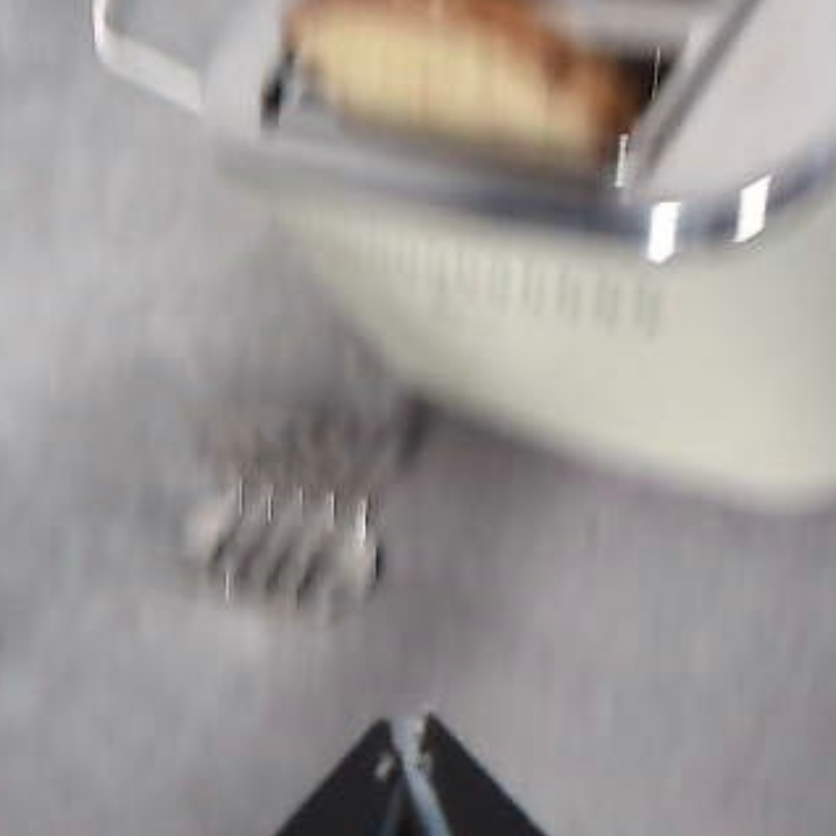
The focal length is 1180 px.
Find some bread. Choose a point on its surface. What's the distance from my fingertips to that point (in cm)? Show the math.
Where the fingertips would meet: at (416, 806), depth ≈ 12.3 cm
Bread: at (429, 46), depth ≈ 33.0 cm
Ahead = object depth − fingertip depth = 33.0 − 12.3 = 20.7 cm
Right of the fingertips ≈ 0.5 cm
Down from the fingertips ≈ -16.2 cm
Distance = √(ahead² + right² + down²) = √(20.7² + 0.5² + (-16.2)²) = 26.3 cm
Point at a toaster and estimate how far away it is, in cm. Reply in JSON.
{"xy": [740, 308], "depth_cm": 32.8}
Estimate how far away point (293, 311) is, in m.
0.617
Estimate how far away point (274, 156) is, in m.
0.394
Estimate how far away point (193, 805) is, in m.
0.508
